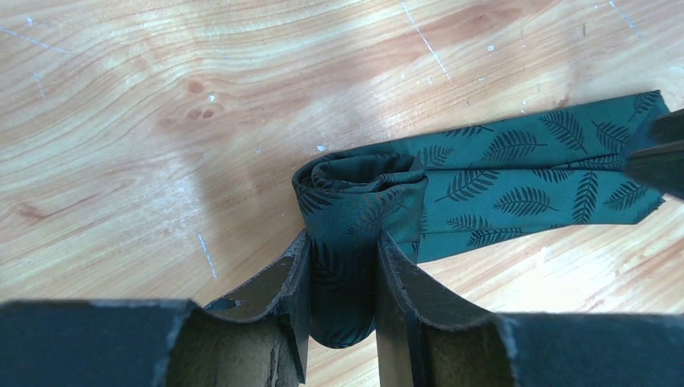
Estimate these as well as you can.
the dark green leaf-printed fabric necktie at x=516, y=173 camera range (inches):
8
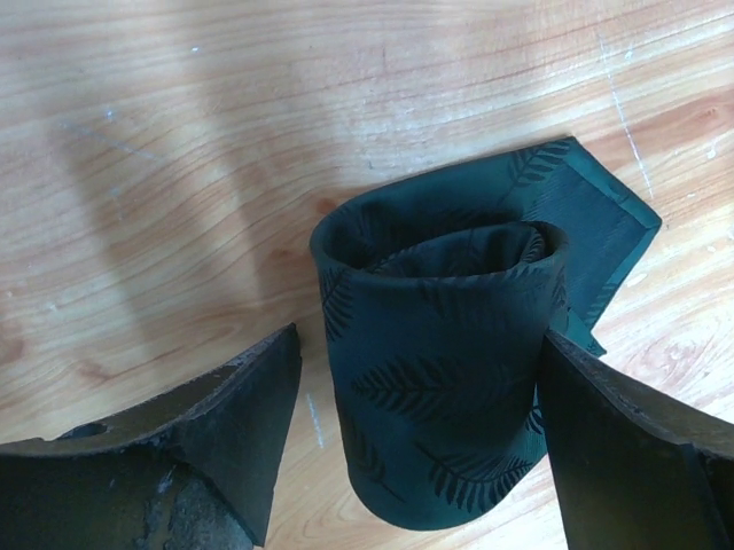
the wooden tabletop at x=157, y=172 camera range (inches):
5
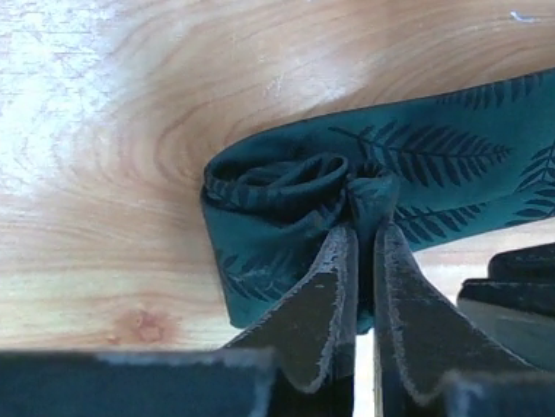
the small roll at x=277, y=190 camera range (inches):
6
